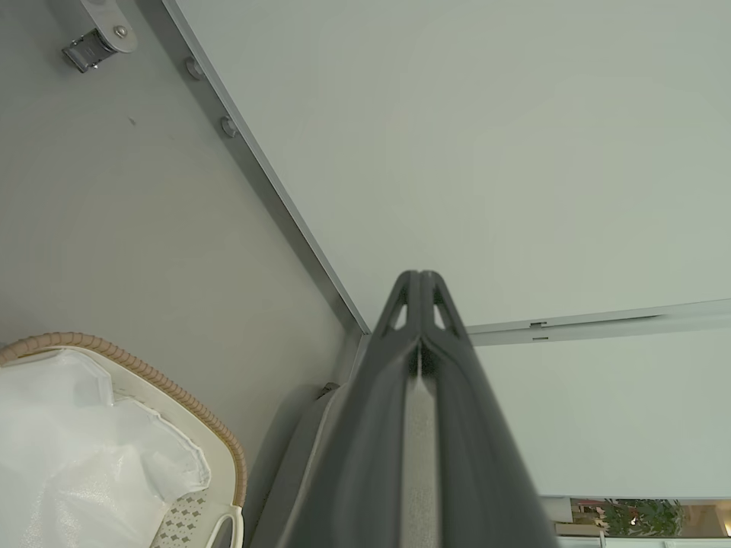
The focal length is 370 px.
**I want to know how far pixel (x=544, y=256) is from pixel (x=280, y=364). Use millimeters. Tell me briefly.**
The estimated distance from pixel (x=280, y=364) to pixel (x=544, y=256) is 551 mm.

**Find the distance between pixel (x=510, y=113) and the camera. Use millimeters. Tell me briefly.**
Relative to the camera, pixel (x=510, y=113) sits at a depth of 512 mm.

**Pixel (x=512, y=173) or pixel (x=544, y=256), farther from camera? Tell me briefly.**
Between pixel (x=544, y=256) and pixel (x=512, y=173), the one that lies farther from the camera is pixel (x=544, y=256).

